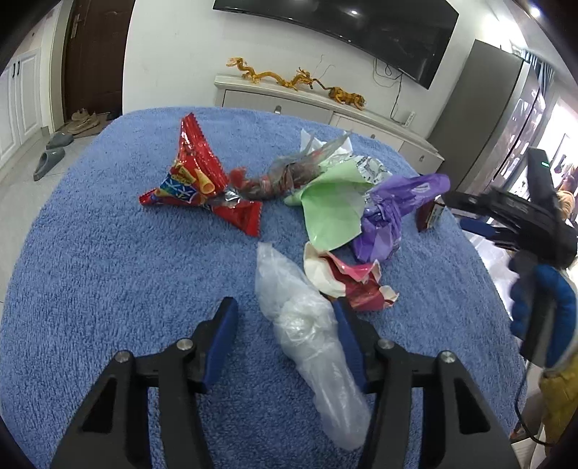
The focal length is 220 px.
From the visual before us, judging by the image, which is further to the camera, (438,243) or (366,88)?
(366,88)

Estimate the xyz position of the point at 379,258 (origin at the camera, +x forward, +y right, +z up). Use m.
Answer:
(0.152, 0.069, -0.011)

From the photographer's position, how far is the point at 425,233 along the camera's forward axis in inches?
9.62

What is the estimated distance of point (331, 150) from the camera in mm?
171

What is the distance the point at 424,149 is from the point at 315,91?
0.953 meters

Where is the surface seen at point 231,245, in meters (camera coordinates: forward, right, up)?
(0.155, -0.039, -0.002)

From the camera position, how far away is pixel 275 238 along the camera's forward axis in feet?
0.561

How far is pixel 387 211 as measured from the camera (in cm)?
15.7

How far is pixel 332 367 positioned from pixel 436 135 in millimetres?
2229

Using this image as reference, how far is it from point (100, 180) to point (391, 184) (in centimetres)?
26.7

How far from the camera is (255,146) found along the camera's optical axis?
0.260 m

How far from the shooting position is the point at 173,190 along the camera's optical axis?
13.6 centimetres

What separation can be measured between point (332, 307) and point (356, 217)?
7.7 cm

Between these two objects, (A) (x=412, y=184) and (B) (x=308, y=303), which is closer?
(B) (x=308, y=303)

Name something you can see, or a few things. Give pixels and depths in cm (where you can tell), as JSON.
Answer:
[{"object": "clear plastic bag", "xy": [303, 325]}, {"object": "red snack bag", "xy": [195, 180], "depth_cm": 13.0}, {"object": "purple bag", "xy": [390, 213], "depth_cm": 15.6}, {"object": "blue rug", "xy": [108, 271], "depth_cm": 11.3}, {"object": "torn pink wrapper", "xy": [350, 281], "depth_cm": 13.0}]

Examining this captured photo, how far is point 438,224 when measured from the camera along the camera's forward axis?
10.89 inches

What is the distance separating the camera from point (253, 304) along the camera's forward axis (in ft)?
0.431
